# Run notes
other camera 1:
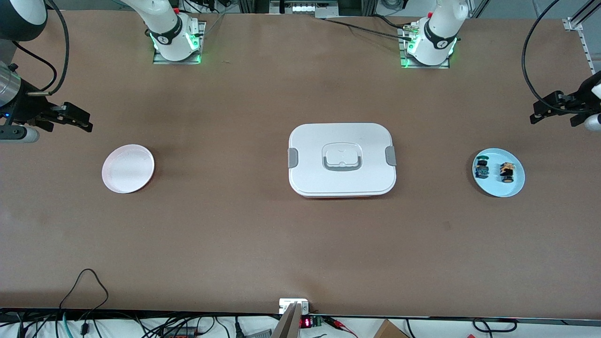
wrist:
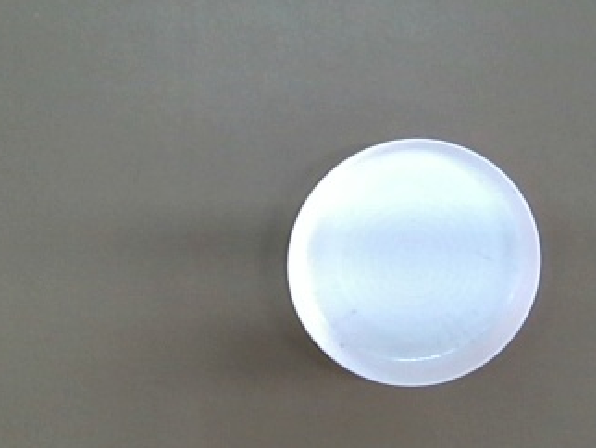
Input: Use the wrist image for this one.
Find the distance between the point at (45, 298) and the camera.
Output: about 0.55 m
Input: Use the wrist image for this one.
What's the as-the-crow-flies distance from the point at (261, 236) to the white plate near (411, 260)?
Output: about 0.11 m
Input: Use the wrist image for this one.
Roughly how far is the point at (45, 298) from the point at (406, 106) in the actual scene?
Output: about 0.31 m
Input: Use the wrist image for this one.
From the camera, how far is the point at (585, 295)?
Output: about 0.54 m
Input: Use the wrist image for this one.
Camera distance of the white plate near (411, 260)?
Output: about 0.54 m
